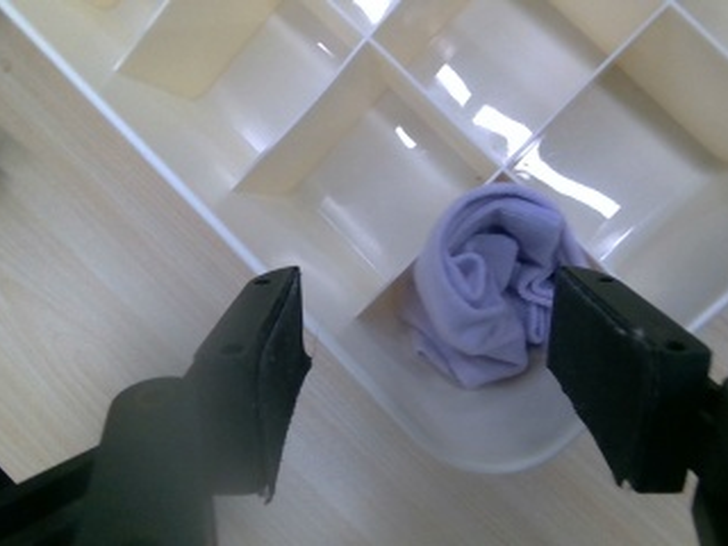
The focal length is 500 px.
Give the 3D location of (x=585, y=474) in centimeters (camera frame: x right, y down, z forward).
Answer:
(8.9, 8.0, 19.3)

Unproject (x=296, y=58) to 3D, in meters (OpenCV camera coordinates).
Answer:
(-0.027, -0.088, 0.204)

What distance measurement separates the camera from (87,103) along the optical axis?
223 millimetres

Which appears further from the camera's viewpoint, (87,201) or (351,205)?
(87,201)

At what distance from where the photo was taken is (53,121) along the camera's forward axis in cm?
22.8

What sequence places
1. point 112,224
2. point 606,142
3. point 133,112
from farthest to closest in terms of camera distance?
1. point 112,224
2. point 606,142
3. point 133,112

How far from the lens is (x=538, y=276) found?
155mm

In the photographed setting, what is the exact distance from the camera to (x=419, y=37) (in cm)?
18.5

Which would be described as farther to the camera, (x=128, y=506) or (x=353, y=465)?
(x=353, y=465)

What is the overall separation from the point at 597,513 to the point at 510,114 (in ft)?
0.530

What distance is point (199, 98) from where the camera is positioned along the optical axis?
8.26 inches

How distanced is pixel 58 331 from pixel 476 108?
21.3 centimetres

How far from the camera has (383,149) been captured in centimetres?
19.9

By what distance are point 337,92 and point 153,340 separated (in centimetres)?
13.6

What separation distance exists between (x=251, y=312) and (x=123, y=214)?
0.171 meters

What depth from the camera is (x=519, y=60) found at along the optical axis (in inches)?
7.32

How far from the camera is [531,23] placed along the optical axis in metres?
0.184
